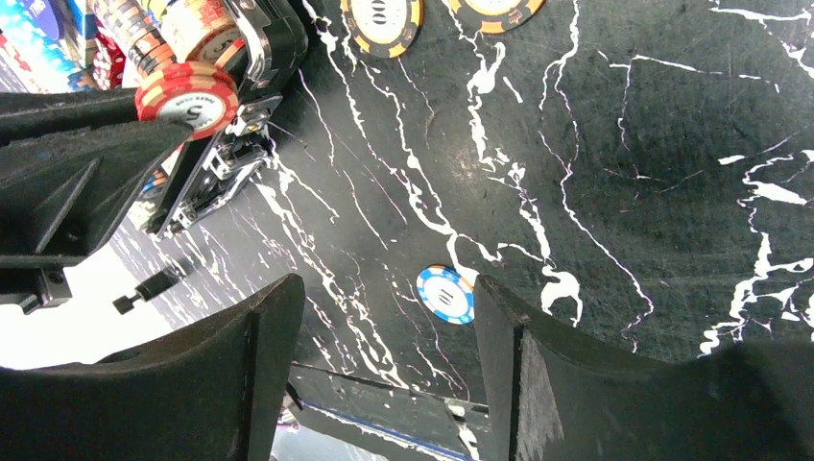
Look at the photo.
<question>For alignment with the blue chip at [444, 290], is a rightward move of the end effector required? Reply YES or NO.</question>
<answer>YES</answer>
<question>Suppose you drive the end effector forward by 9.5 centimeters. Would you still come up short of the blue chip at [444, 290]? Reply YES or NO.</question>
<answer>NO</answer>
